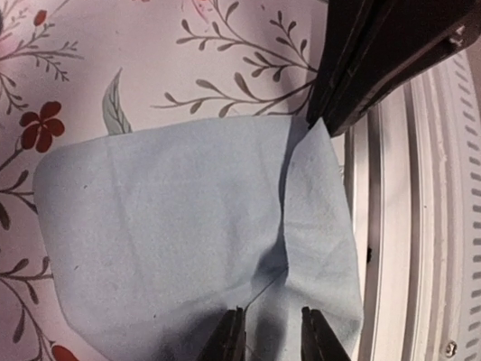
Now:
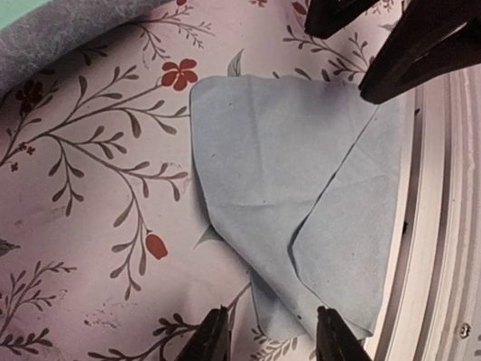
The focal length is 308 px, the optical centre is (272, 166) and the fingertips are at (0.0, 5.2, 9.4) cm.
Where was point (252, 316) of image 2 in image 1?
out of view
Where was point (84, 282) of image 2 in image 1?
out of view
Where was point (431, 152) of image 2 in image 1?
[393, 148]
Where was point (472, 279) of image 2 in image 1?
[454, 292]
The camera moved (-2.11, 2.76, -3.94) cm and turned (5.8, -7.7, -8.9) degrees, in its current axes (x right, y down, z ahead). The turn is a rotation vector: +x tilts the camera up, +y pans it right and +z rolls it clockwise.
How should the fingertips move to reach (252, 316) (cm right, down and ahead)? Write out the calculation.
In image 1: out of view, so can't triangulate
Depth by eye ~ 11.8 cm
Right of the camera ~ -0.9 cm
Down from the camera ~ 6.3 cm
Offset = (right, down, depth) - fingertips = (-0.9, 6.3, 11.8) - (0.0, 5.2, 9.4) = (-0.9, 1.1, 2.4) cm
Would closing now pinch that exact spot? no
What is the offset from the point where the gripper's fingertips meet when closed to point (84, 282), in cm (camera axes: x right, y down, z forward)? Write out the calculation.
In image 1: out of view, so can't triangulate
Depth by eye ~ 10.0 cm
Right of the camera ~ -7.4 cm
Down from the camera ~ 4.6 cm
Offset = (right, down, depth) - fingertips = (-7.4, 4.6, 10.0) - (0.0, 5.2, 9.4) = (-7.4, -0.6, 0.6) cm
Would closing now pinch that exact spot? no
